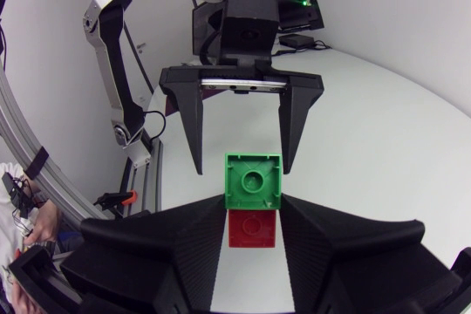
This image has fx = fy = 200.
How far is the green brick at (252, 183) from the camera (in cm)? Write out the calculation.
Real span ≈ 3.2 cm
Edges: (252, 209), (253, 153)
Span in pixels = √((253 − 252)² + (209 − 153)²) = 56 px
Distance = focal length × real span / span in pixels = 200 × 3.2 / 56 = 11.4 cm
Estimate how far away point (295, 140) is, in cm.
16.7
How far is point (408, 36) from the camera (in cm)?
46.2
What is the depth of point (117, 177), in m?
1.592
